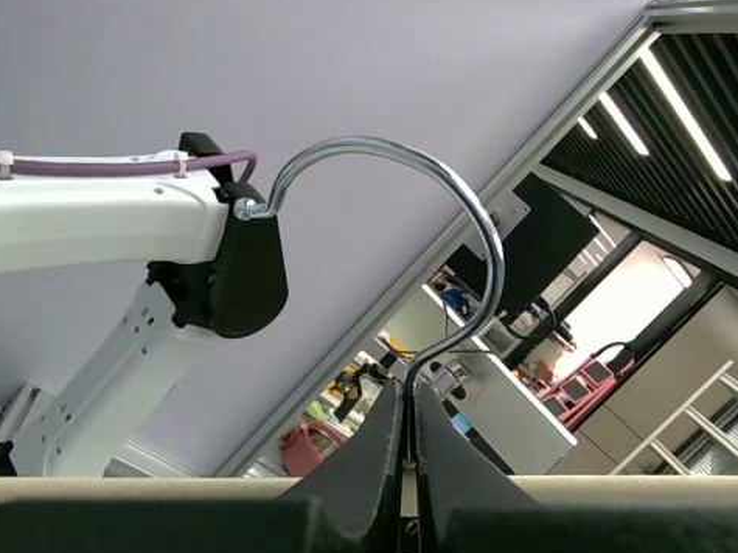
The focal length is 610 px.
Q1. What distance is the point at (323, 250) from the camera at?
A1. Maybe 83.8 centimetres.

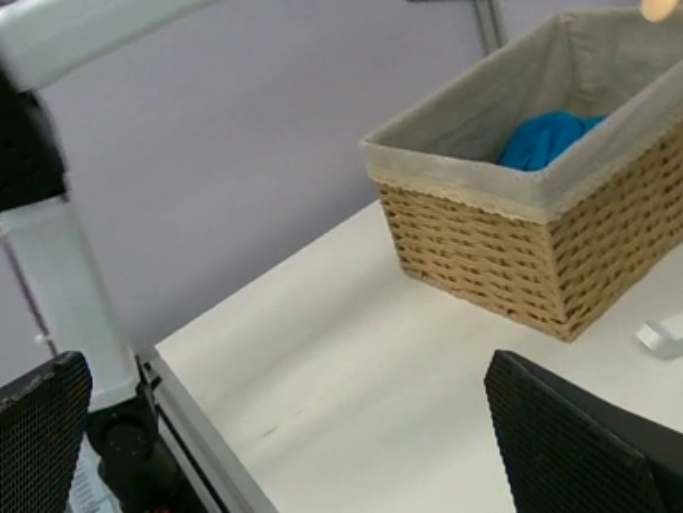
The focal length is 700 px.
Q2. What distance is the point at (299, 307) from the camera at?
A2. Maybe 88.2 centimetres.

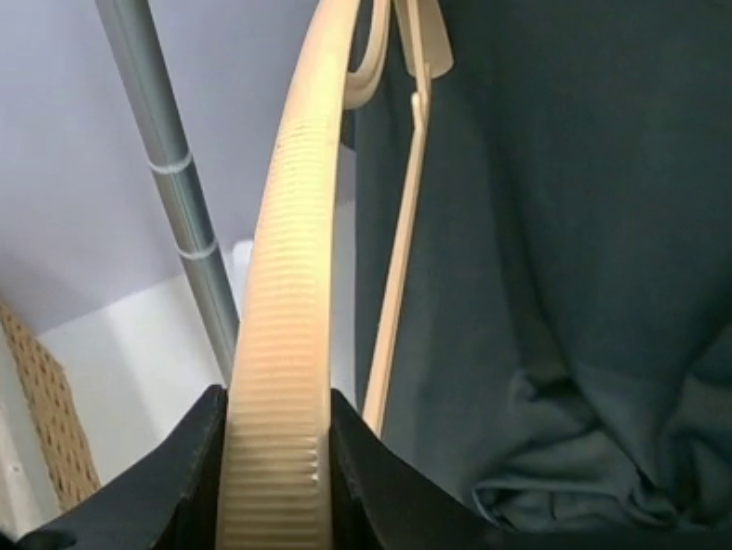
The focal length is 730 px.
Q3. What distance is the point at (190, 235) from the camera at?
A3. Maybe 37.9 centimetres.

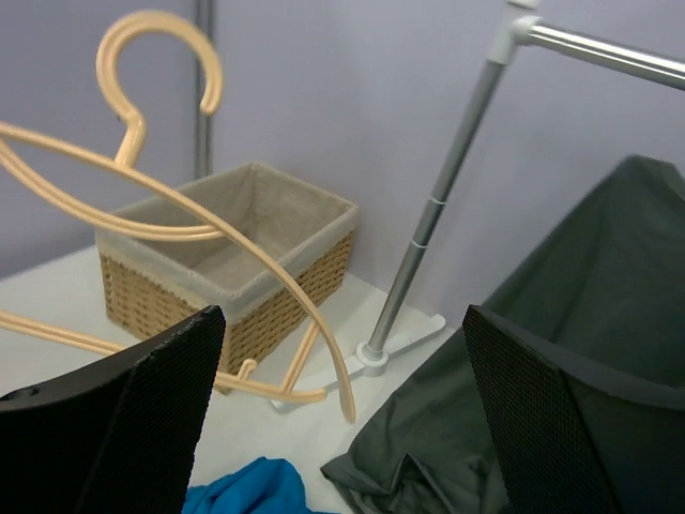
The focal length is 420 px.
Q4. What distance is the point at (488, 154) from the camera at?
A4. Maybe 64.3 centimetres.

